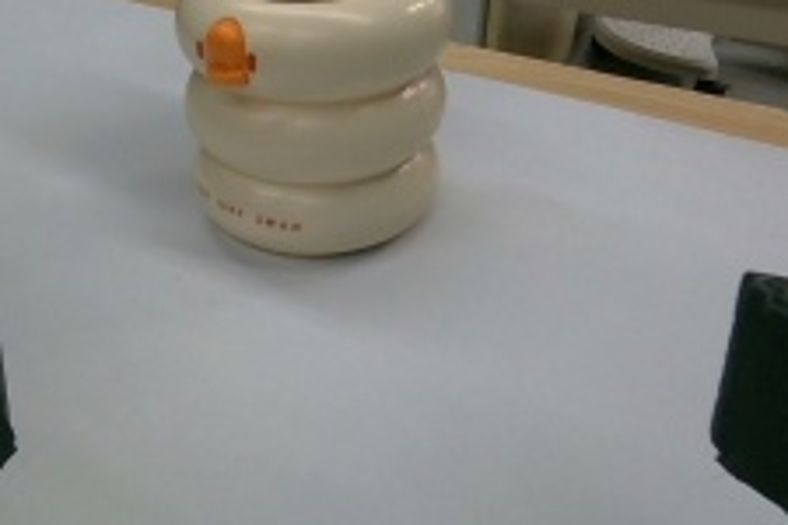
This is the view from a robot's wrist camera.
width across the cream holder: 96 millimeters.
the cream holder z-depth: 254 millimeters.
